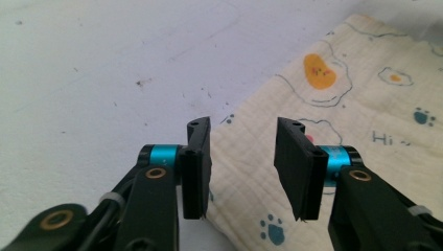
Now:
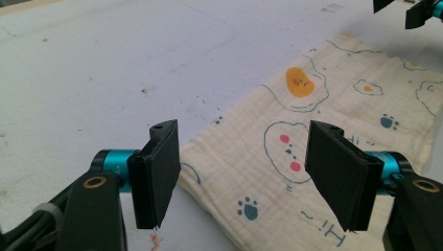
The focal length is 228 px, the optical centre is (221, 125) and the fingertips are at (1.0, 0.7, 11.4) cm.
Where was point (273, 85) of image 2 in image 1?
[289, 75]
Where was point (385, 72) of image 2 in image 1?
[412, 59]
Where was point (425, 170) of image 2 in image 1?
out of view
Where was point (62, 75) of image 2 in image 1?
[41, 65]
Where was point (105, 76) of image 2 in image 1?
[92, 66]
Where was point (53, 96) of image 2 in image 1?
[31, 91]
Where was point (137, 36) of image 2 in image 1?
[128, 17]
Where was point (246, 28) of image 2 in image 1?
[252, 9]
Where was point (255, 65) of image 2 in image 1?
[266, 51]
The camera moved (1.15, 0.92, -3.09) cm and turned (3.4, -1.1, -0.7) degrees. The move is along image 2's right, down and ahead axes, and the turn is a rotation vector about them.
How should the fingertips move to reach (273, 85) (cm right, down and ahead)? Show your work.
Match in image 1: (289, 75)
Lens distortion: small
Without the rotation = (289, 75) rotated by (-3.4, 1.1, 0.7) degrees = (294, 90)
Shift in x = 294 - 273 = 21 px
Pixels from centre = 294 - 221 = 73 px
Depth = (focal length * move right - pixels from centre * move ahead) / shift = (228 * 1.15 - 73 * (-3.09)) / 21 = (262.2 - (-225.57)) / 21 = 487.77 / 21 = 23.2 cm
Right of the camera = (x - centre x) * depth / focal length = (273 - 221) * 23.2 / 228 = 5.3 cm
Down from the camera = (y - centre y) * depth / focal length = (85 - 125) * 23.2 / 228 = -4.1 cm
Offset = (right, down, depth) - fingertips = (5.3, -4.1, 23.2) - (1.0, 0.7, 11.4) = (4.3, -4.8, 11.8) cm
Between the fingers? no
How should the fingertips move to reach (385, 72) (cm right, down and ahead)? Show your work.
Match in image 1: (412, 59)
Lens distortion: small
Without the rotation = (412, 59) rotated by (-3.4, 1.1, 0.7) degrees = (417, 75)
Shift in x = 417 - 385 = 32 px
Pixels from centre = 417 - 221 = 196 px
Depth = (focal length * move right - pixels from centre * move ahead) / shift = (228 * 1.15 - 196 * (-3.09)) / 32 = (262.2 - (-605.64)) / 32 = 867.84 / 32 = 27.1 cm
Right of the camera ≈ 19.7 cm
Down from the camera ≈ -6.4 cm
Offset = (right, down, depth) - fingertips = (19.7, -6.4, 27.1) - (1.0, 0.7, 11.4) = (18.7, -7.1, 15.7) cm
Between the fingers? no
